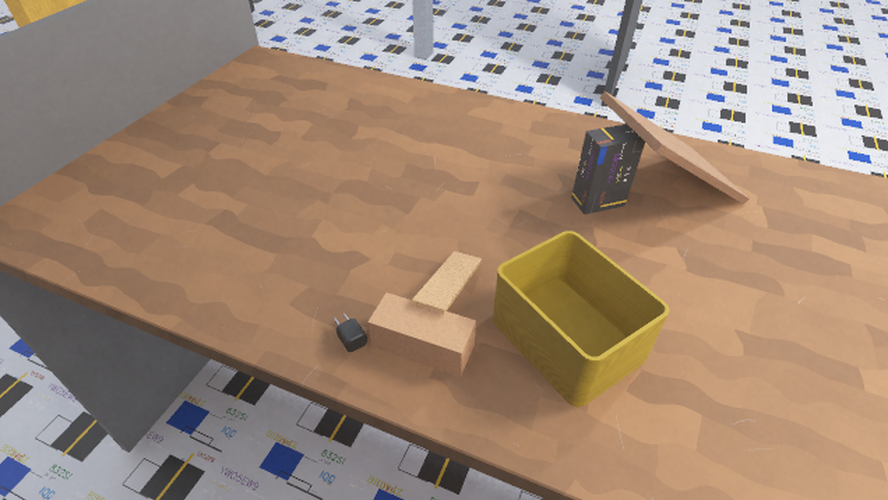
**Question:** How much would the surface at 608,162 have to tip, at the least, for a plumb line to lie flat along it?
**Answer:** Roughly 0°.

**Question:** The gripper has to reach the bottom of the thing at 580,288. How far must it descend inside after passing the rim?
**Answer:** Roughly 8.4 centimetres.

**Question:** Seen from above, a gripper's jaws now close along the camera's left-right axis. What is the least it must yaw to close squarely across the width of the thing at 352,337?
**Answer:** Roughly 34°.

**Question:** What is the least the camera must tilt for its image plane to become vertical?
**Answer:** Roughly 44°.

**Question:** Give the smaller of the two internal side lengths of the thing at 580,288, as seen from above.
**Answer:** Roughly 11.3 centimetres.

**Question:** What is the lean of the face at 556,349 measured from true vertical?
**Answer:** Roughly 0°.

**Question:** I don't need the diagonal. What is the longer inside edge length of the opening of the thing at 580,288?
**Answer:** Roughly 14.7 centimetres.

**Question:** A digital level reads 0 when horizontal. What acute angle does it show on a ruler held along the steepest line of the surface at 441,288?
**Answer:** Roughly 20°.

